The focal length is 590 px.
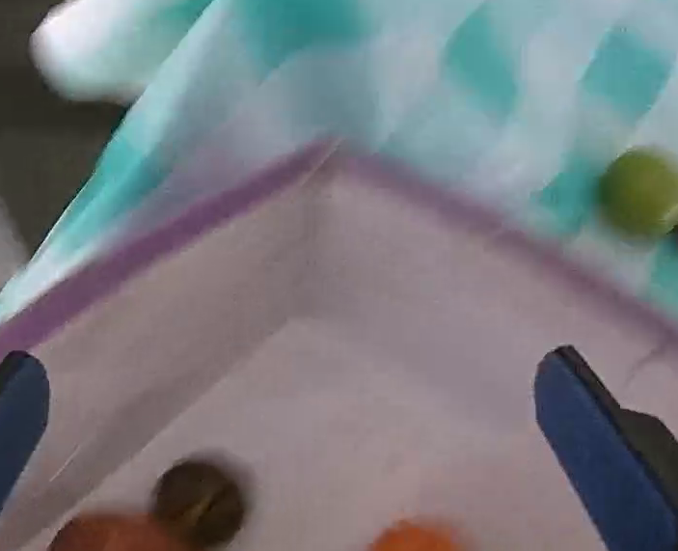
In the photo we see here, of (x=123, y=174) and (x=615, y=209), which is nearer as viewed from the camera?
(x=123, y=174)

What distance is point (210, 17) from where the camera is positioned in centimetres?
20.4

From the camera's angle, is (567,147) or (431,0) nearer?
(431,0)

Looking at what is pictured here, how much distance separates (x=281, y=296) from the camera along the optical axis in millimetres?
278

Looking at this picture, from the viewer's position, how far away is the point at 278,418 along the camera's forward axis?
278 mm

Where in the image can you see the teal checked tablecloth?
(490, 19)

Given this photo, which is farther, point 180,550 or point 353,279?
point 353,279

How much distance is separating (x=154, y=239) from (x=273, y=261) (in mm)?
66

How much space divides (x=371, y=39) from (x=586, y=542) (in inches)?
9.90

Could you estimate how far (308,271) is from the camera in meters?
0.28

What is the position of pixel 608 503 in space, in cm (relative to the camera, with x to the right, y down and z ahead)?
(4.4, 3.8, 8.6)

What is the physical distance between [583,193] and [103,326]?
31.2 cm

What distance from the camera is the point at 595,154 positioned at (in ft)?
1.25

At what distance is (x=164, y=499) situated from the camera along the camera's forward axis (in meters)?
0.23

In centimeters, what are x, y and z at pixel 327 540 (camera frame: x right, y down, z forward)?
(-0.3, 11.8, 24.5)

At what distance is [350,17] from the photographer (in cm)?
22.0

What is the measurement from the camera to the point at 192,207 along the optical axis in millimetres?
203

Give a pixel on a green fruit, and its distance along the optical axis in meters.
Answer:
(644, 193), 0.345 meters

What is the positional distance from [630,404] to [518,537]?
0.274ft
